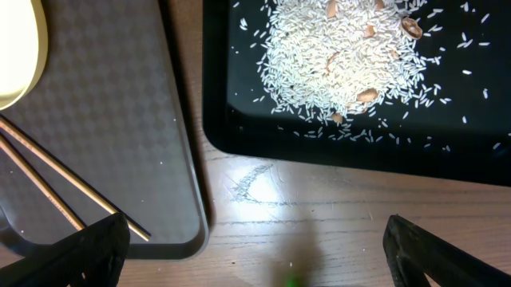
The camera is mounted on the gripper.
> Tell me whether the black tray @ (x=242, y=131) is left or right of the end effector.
left
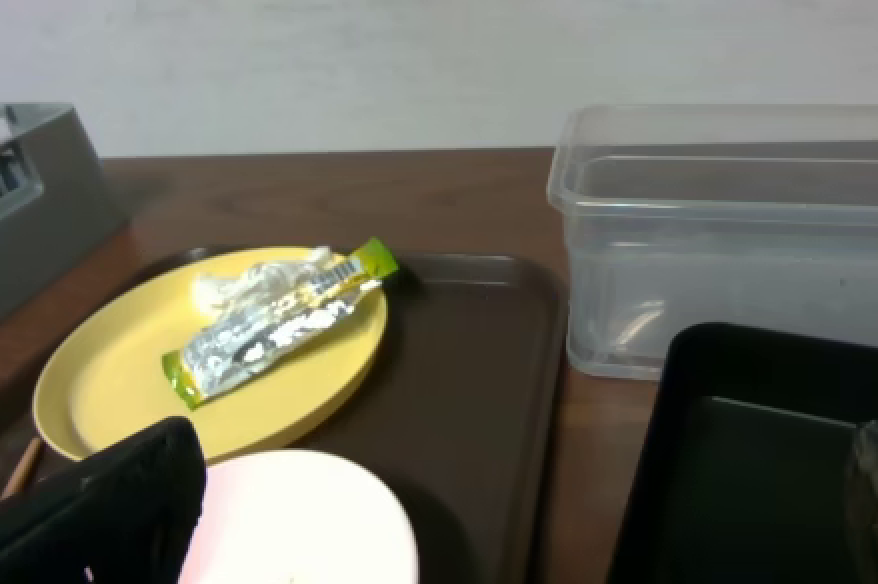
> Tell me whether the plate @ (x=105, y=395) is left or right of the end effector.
left
